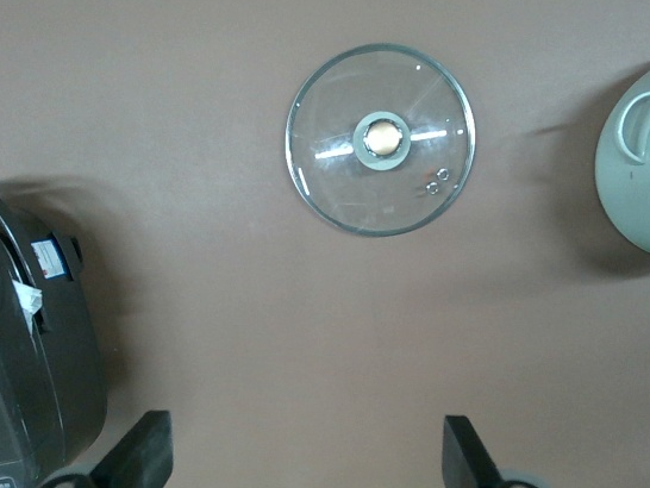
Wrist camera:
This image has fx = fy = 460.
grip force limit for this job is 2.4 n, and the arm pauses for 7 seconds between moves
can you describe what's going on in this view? a clear glass lid with a round knob lies on a plain brownish surface. a bulky black object with a label is partly visible on the left, and a pale green rounded thing with a loop handle is cut off on the right. two dark gripper fingers poke in from the bottom edge.
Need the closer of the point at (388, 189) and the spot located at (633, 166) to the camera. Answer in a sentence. Between the point at (388, 189) and the spot located at (633, 166), the lens is nearest to the spot located at (633, 166).
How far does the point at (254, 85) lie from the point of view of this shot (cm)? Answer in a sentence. The z-distance from the camera to the point at (254, 85) is 59.9 centimeters.
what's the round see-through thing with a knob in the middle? a glass lid
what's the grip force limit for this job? the grip force limit is 2.4 n.
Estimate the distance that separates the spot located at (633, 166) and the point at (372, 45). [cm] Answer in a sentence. Going straight from the spot located at (633, 166) to the point at (372, 45) covers 33.2 centimeters.
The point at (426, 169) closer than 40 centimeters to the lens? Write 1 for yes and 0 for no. 0
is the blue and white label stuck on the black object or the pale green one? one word black
